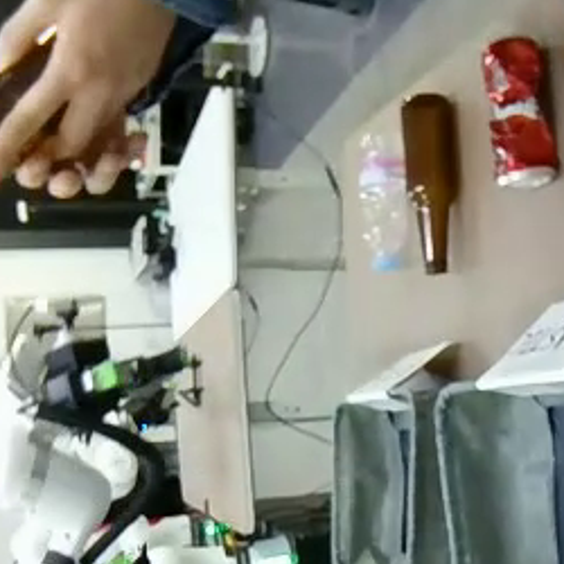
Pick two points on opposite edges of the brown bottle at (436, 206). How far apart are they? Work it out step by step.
Real span ≈ 20.0 cm
Opposite edges: (425, 94), (443, 272)
Apparent span = sqrt((443 - 425)^2 + (272 - 94)^2) = 179 px
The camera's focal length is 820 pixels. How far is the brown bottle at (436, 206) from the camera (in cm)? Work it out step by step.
Distance from the camera = focal length * real span / apparent span = 820 * 20.0 / 179 = 91.6 cm
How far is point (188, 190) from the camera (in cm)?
278.2
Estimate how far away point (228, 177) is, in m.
2.16
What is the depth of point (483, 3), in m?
2.58
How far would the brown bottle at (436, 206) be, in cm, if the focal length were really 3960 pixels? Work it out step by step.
Distance from the camera = focal length * real span / apparent span = 3960 * 20.0 / 179 = 442.5 cm
